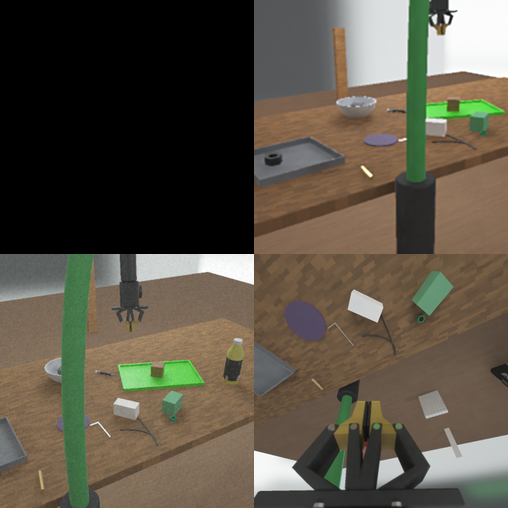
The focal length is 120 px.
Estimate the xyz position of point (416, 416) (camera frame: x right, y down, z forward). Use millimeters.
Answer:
(700, 700, 2398)

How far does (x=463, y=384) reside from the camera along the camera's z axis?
182.7 cm

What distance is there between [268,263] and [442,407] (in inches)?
74.00

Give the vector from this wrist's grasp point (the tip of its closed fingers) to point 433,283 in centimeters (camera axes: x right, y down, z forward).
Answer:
(11.8, -22.8, 14.0)

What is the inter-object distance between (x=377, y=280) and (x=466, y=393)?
2243 mm

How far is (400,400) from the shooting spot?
2012 mm

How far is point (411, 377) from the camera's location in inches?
65.91

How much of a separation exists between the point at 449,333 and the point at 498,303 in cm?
13.1

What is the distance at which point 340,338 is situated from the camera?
0.37m

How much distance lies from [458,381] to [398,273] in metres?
1.86

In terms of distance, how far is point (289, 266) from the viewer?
0.851 ft

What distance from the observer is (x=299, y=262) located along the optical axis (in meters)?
0.26

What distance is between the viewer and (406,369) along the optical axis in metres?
1.57

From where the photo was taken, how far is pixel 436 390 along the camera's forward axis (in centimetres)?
187.4

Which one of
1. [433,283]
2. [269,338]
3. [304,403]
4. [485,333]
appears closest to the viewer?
[433,283]

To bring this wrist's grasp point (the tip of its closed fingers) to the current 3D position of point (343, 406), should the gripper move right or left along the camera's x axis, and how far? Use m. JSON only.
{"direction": "left", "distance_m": 0.134}

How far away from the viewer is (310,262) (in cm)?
25.7

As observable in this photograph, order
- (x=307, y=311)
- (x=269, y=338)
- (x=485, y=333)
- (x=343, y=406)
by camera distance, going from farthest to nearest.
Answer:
(x=485, y=333)
(x=343, y=406)
(x=269, y=338)
(x=307, y=311)

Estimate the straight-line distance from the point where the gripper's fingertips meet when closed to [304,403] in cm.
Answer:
59.2

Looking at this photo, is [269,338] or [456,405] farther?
[456,405]

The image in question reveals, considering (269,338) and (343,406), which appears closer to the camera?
(269,338)

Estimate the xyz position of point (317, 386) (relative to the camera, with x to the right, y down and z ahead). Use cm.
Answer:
(-26.4, 2.2, 50.6)

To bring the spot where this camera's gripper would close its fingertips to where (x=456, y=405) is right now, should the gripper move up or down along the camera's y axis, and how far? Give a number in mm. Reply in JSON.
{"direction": "down", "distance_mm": 420}

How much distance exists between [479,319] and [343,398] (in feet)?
1.76

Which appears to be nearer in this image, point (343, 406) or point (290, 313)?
point (290, 313)

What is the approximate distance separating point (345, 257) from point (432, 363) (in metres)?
1.45

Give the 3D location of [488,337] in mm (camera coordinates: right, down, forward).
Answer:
(1163, -470, 1324)
